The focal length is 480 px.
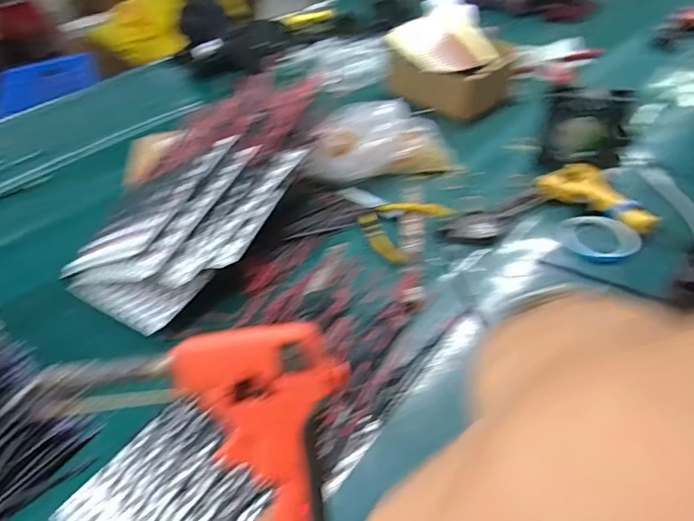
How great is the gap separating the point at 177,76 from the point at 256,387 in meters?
1.116

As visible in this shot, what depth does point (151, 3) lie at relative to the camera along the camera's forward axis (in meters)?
2.193

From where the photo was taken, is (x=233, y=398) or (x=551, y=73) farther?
(x=551, y=73)

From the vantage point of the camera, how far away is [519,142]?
0.816m

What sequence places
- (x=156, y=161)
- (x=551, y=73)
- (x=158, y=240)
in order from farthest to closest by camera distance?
1. (x=551, y=73)
2. (x=156, y=161)
3. (x=158, y=240)

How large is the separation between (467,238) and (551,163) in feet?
0.738

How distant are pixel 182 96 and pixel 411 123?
2.110ft

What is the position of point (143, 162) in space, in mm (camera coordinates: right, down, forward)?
(-340, -163, 790)

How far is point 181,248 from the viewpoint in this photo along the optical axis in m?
0.559

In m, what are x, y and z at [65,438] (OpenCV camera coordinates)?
(-0.295, 0.186, 0.492)

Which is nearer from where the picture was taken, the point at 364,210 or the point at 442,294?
the point at 442,294

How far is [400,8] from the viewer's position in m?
1.169

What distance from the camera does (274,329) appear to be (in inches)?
10.83

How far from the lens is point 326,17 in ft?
3.945

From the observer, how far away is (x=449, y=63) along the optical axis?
2.888 ft

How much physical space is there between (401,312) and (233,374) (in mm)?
314

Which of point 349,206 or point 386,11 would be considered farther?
point 386,11

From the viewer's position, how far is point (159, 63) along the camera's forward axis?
1231mm

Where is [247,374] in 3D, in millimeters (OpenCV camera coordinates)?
(-57, 65, 271)

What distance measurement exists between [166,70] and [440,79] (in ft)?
2.413

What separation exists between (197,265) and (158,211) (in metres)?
0.105

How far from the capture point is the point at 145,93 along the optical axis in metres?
1.146

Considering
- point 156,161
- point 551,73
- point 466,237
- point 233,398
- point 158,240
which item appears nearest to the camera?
point 233,398
